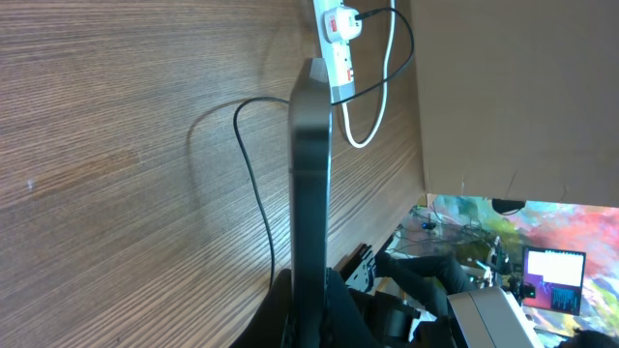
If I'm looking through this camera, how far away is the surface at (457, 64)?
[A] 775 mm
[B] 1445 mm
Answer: A
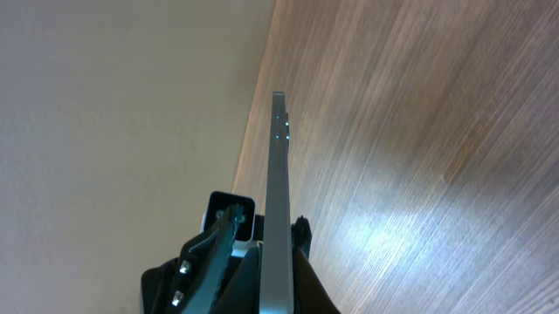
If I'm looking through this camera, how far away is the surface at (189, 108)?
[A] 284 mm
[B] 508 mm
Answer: B
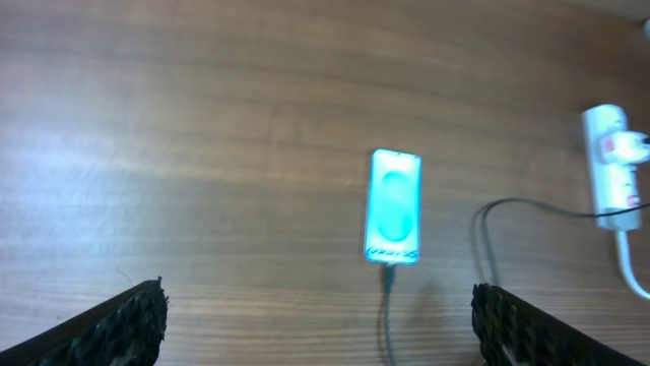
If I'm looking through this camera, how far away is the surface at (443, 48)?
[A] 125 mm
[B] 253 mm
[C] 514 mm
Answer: C
